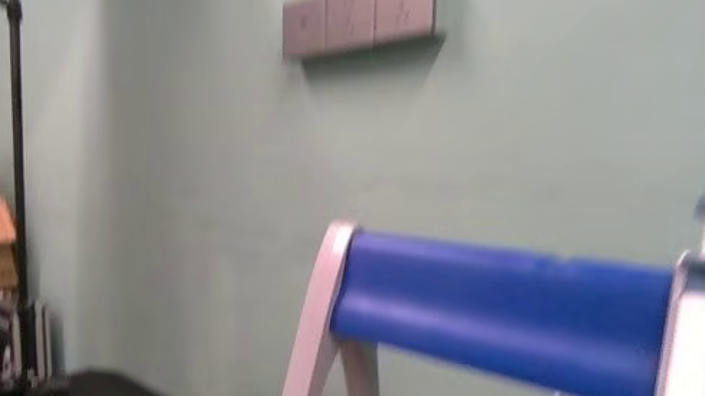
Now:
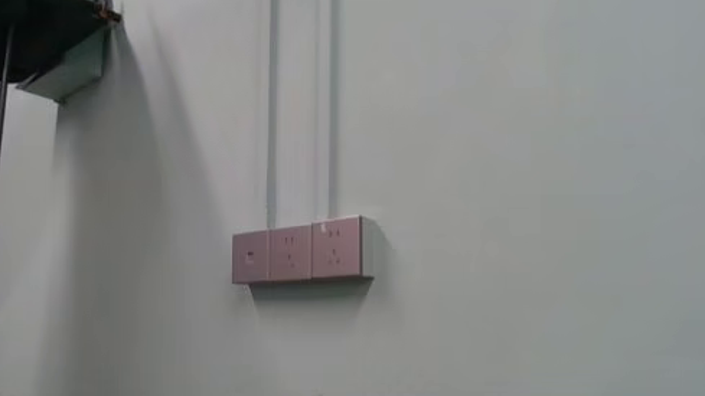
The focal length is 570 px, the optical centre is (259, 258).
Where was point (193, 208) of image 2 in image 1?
out of view
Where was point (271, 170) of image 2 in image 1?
out of view
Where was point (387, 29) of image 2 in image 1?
out of view
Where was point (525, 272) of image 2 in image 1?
[639, 3]
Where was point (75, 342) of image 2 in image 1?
[116, 146]
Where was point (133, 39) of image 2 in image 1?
out of view
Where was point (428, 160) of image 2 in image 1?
out of view
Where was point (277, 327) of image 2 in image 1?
[333, 104]
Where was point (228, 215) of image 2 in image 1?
out of view
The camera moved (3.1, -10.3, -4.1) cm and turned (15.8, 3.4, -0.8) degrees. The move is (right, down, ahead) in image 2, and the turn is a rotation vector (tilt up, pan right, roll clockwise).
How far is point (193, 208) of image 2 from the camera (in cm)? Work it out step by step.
Same point in image 1: out of view, so can't triangulate
Depth by eye ≈ 112.5 cm
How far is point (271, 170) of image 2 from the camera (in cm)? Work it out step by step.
Same point in image 1: out of view, so can't triangulate
Depth by eye ≈ 98.6 cm
